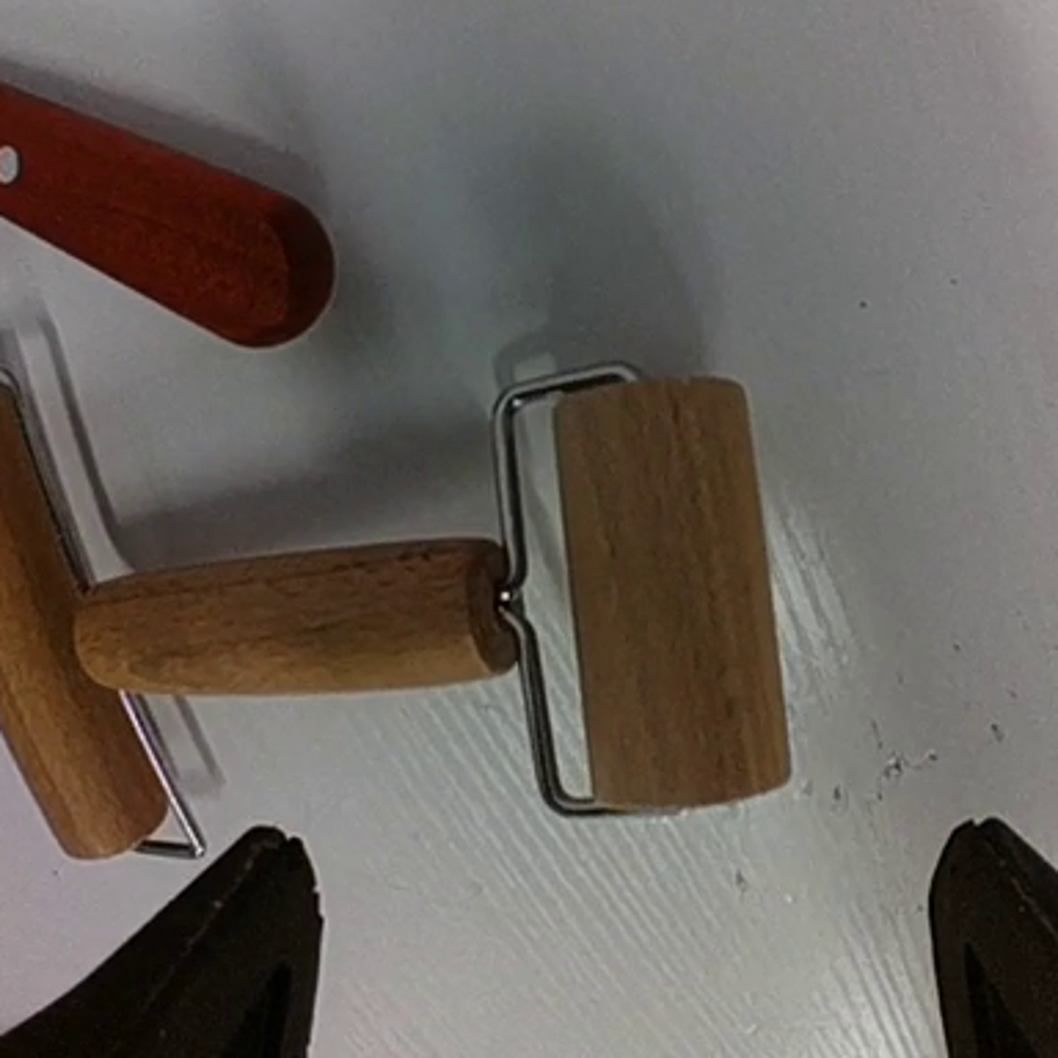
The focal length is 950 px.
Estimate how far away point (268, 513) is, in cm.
17.8
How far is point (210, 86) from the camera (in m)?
0.159
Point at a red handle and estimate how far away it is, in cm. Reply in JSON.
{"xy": [208, 243], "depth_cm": 15.0}
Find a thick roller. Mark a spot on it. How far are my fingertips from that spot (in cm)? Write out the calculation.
Where the fingertips would meet: at (654, 874), depth ≈ 9.4 cm
Thick roller: at (662, 513), depth ≈ 13.4 cm
Forward = object depth − fingertip depth = 13.4 − 9.4 = 4.0 cm
Right of the fingertips ≈ 0.2 cm
Down from the fingertips ≈ -3.5 cm
Distance = √(forward² + right² + down²) = √(4.0² + 0.2² + (-3.5)²) = 5.3 cm
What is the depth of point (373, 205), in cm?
16.0
